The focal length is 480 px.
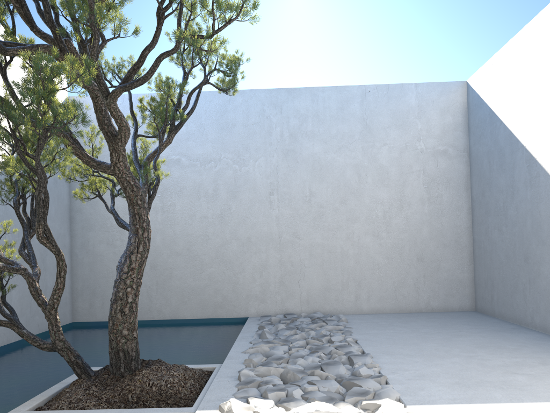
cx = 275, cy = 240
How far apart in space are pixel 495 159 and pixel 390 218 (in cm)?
130

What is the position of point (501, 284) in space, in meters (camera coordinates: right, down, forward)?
(2.36, 0.45, 4.94)

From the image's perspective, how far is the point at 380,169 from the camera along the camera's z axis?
18.7 ft

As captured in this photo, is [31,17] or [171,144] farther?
[171,144]

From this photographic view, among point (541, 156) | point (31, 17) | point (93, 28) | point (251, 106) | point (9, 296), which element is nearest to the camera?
point (93, 28)

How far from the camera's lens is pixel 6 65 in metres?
2.64

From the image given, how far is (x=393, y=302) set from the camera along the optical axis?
567 centimetres

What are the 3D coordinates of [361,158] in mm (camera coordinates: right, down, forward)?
(1037, -993, 5717)

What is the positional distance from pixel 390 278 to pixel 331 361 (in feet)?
8.99

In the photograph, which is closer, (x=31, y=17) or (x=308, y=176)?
(x=31, y=17)

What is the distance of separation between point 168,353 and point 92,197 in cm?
265

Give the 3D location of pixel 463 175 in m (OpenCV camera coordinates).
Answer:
(2.26, -0.78, 5.68)

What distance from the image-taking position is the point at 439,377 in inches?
113

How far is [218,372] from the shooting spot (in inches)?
124

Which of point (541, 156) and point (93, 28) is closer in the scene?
point (93, 28)

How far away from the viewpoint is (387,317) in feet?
17.5

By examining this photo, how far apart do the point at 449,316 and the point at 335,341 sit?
1.92 meters

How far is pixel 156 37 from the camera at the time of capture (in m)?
2.13

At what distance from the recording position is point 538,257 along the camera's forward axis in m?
4.20

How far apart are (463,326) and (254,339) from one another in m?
2.06

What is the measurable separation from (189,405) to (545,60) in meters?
3.92

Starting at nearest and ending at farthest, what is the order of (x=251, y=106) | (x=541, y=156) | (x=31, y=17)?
(x=31, y=17), (x=541, y=156), (x=251, y=106)

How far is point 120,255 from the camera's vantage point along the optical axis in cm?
577
